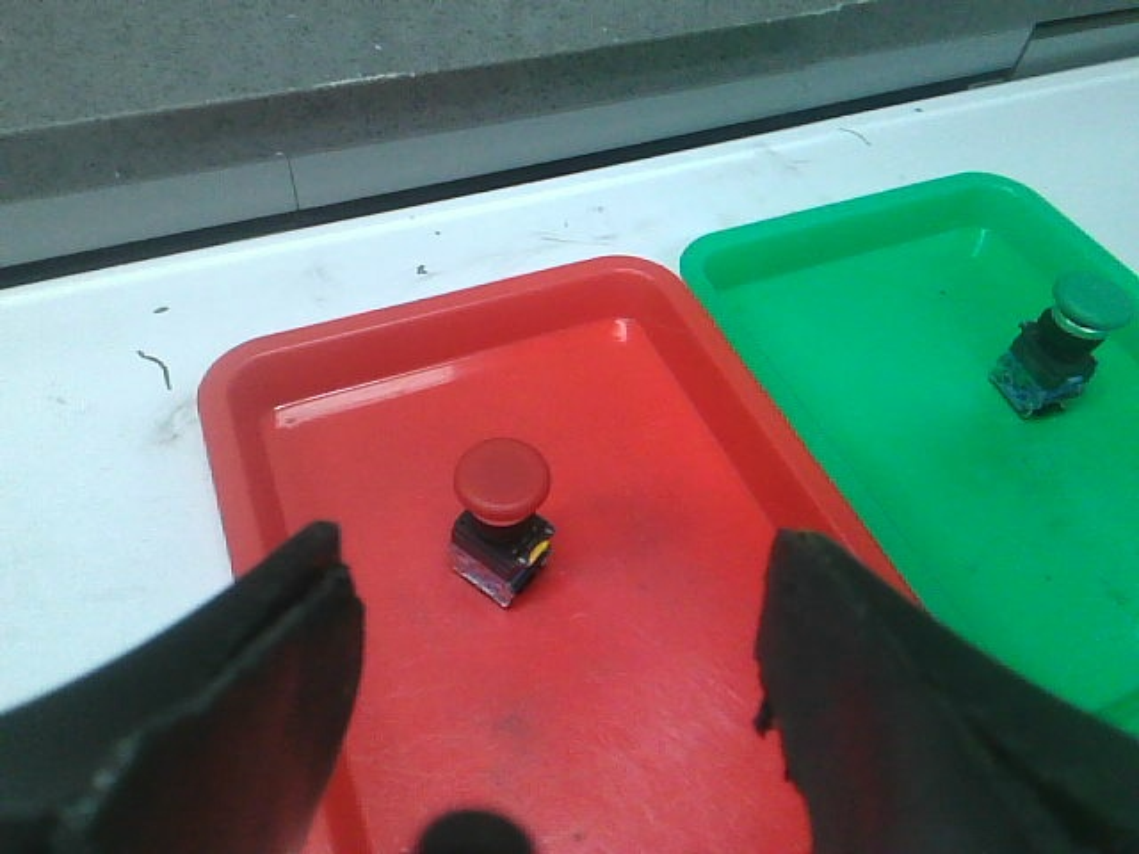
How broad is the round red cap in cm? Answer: 3.6cm
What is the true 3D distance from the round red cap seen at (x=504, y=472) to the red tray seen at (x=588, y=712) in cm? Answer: 10.6cm
